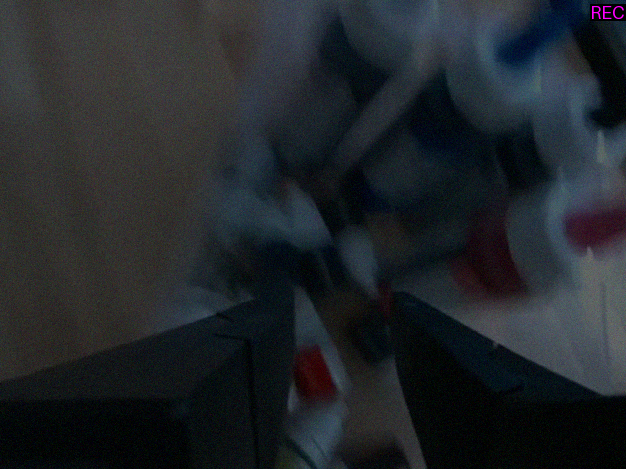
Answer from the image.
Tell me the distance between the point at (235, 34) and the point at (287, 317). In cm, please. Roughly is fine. 18 cm
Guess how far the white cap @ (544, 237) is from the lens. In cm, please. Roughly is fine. 12 cm
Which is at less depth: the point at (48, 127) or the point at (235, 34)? The point at (48, 127)
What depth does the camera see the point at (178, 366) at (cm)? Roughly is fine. 5 cm
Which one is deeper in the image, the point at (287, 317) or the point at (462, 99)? The point at (462, 99)
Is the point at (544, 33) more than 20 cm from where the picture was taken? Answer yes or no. No
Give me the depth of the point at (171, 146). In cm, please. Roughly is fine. 19 cm
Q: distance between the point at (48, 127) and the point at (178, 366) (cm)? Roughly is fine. 17 cm
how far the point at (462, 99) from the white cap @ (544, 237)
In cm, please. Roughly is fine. 5 cm
